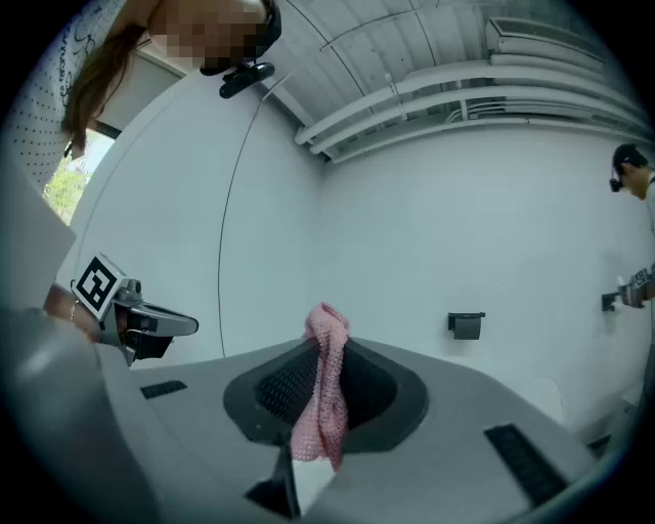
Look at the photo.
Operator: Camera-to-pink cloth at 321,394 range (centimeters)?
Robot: ~8.6 centimetres
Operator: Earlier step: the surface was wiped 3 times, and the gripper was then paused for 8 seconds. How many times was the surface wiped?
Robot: 3 times
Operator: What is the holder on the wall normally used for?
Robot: It looks like a toilet paper holder, which normally keeps a roll of paper within reach.
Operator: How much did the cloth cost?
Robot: The photo can't show what the cloth cost, so I can't tell.
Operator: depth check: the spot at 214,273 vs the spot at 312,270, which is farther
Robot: the spot at 312,270
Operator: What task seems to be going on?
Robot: Someone seems to be using a hand-held gripper to pick up or move a pink cloth.
